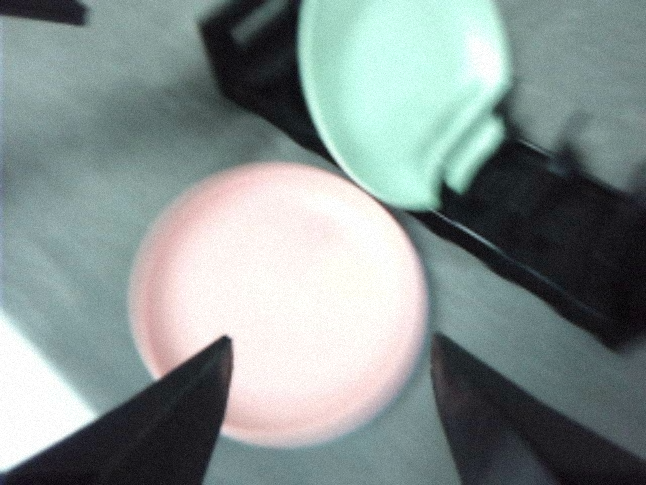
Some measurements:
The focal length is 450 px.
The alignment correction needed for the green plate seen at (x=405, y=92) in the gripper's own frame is 58 millimetres to the right and 51 millimetres up.
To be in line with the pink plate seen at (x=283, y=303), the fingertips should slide 37 millimetres to the left.
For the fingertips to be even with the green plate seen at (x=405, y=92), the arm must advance 274 millimetres.
